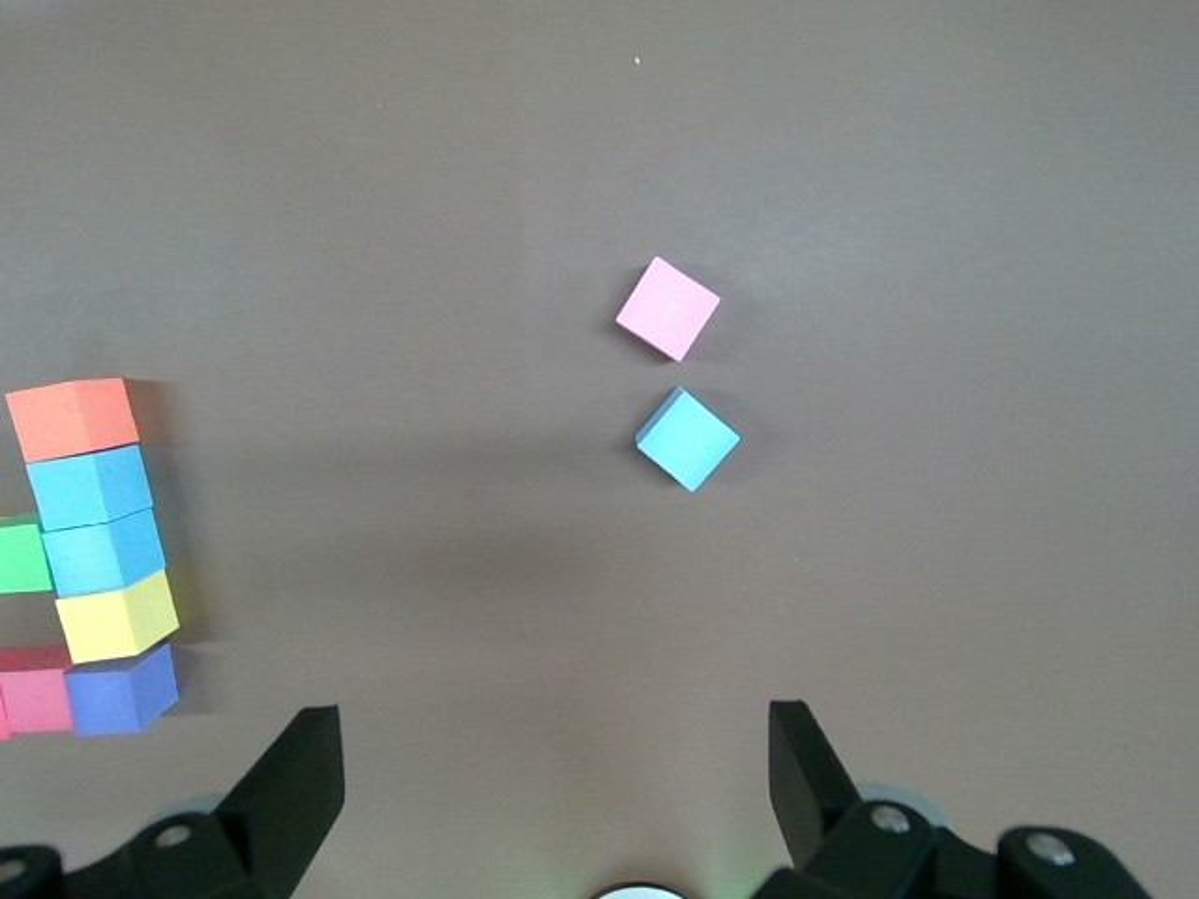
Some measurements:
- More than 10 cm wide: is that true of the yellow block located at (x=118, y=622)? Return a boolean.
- False
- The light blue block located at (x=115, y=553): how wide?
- 5.7 cm
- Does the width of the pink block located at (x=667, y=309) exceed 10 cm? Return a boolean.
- False
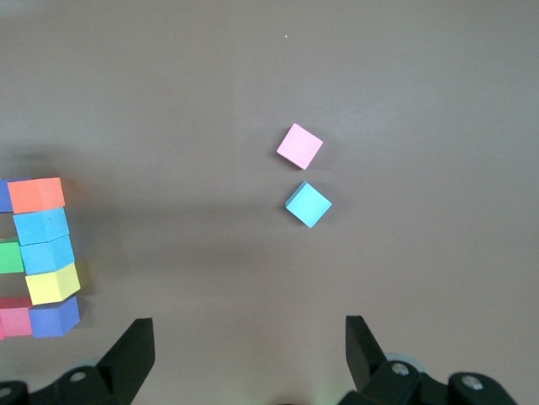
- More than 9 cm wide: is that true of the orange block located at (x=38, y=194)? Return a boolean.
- False
